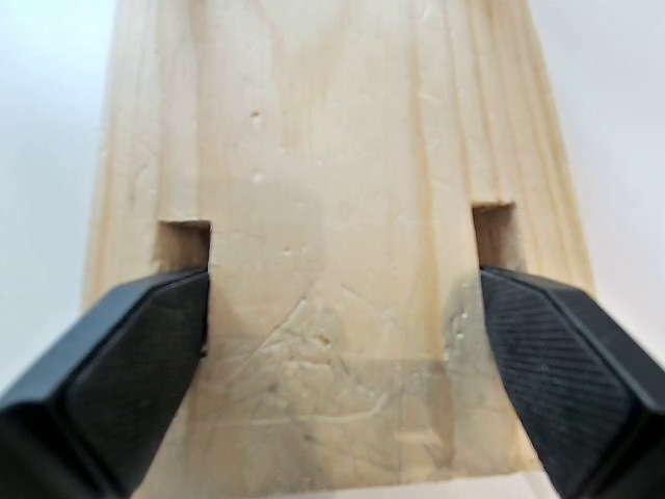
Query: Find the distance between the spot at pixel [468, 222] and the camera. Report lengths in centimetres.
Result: The depth is 9.3 cm.
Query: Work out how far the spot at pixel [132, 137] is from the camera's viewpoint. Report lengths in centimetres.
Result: Approximately 9.3 cm.
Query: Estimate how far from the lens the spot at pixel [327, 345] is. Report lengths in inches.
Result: That's 3.3 in.
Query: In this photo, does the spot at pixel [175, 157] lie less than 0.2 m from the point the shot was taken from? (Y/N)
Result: Y.
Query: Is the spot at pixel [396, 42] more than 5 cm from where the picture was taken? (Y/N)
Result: Y.
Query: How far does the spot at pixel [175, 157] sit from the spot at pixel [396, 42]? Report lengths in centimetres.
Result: I get 7.9 cm.
